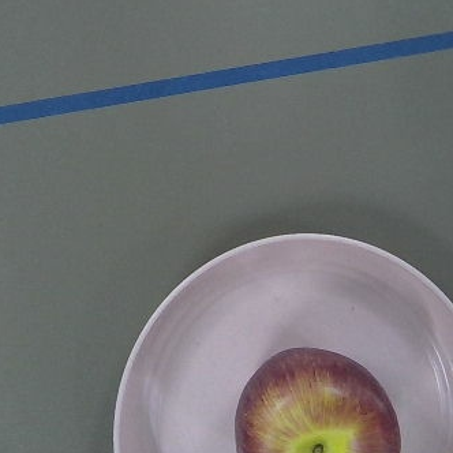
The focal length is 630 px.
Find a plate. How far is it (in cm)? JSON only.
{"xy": [194, 378], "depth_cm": 34.6}
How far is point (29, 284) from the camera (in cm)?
35.2
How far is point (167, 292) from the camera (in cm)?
35.6
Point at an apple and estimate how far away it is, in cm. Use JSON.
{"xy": [319, 427], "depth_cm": 28.2}
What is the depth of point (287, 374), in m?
0.29
